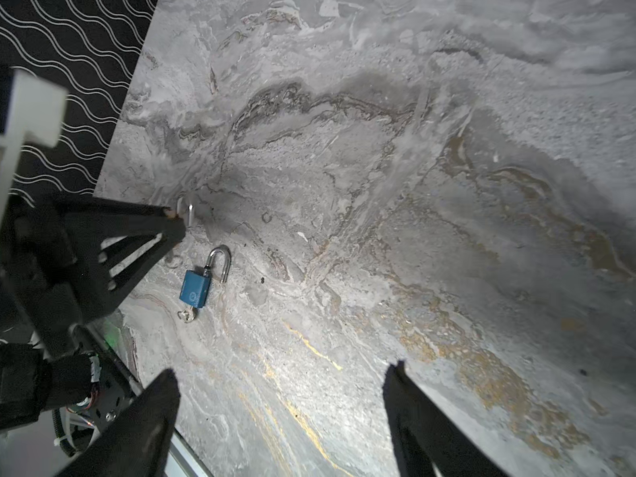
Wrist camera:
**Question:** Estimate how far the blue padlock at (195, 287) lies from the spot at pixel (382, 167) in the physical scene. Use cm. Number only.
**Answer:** 23.7

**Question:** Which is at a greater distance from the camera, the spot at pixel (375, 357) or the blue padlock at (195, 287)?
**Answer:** blue padlock at (195, 287)

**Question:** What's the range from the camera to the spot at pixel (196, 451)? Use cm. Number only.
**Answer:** 27.2

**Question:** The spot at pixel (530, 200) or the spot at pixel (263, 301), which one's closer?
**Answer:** spot at pixel (530, 200)

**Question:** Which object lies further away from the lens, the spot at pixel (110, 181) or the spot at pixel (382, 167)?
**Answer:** spot at pixel (110, 181)

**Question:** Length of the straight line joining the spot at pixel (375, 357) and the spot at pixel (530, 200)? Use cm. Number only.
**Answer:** 14.7

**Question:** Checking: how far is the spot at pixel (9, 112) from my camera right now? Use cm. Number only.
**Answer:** 10.6

